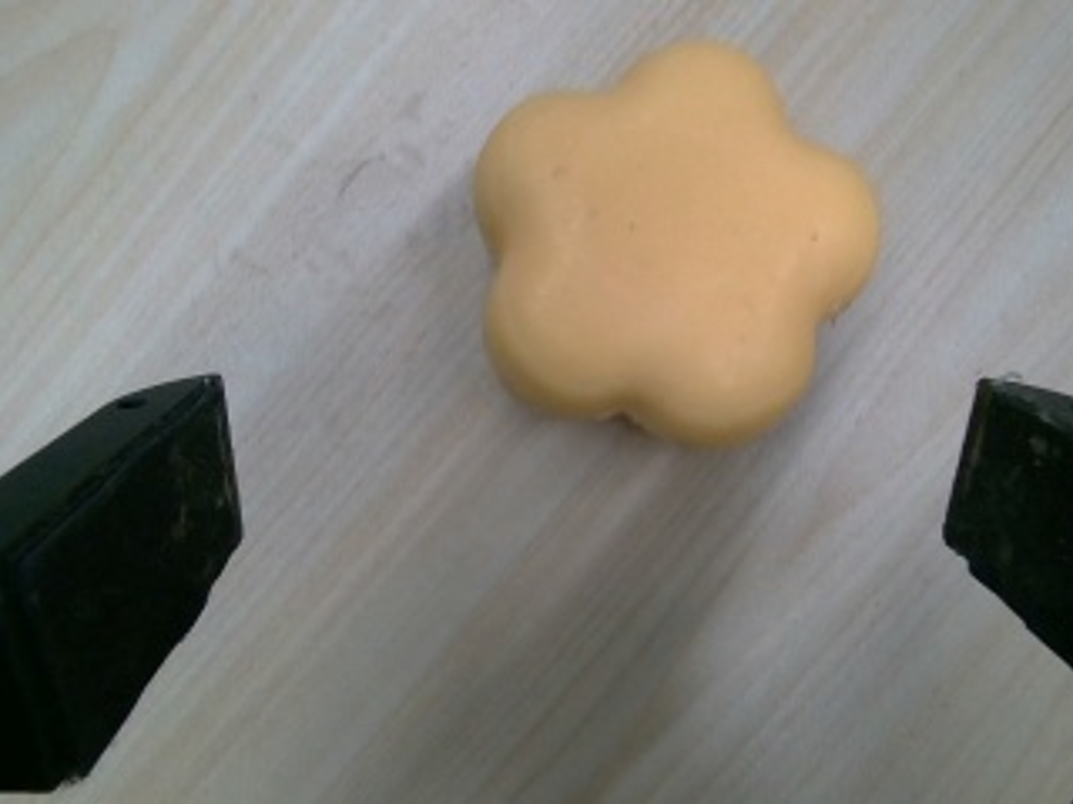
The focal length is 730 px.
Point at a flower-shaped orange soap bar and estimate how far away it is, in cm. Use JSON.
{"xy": [679, 226], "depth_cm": 10.8}
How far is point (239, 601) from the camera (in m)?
0.137
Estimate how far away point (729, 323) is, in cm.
10.6
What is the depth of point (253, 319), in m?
0.142
